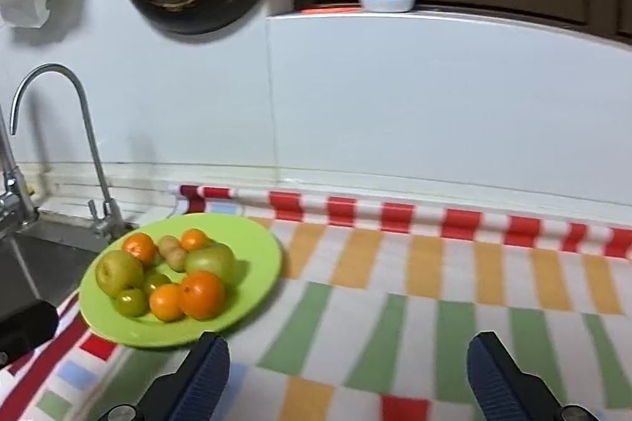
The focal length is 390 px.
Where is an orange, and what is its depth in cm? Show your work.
Location: (201, 289)
Edge pixels: (199, 271), (204, 319)
Apparent span = sqrt((204 - 199)^2 + (319 - 271)^2) = 48 px
Physical span: about 4.0 cm
Depth = focal length * physical span / apparent span = 390 * 4.0 / 48 = 32.5 cm
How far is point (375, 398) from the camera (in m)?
0.266
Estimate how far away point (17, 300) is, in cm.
37.1
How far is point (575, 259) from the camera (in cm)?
40.7
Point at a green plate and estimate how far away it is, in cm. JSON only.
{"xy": [256, 249], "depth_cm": 40.8}
